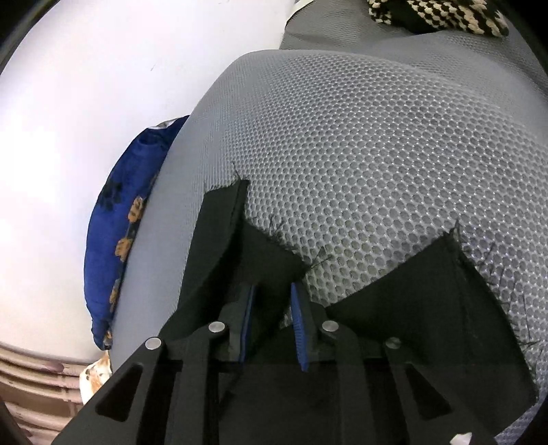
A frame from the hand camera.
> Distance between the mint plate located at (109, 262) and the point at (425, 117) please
I don't see a mint plate.
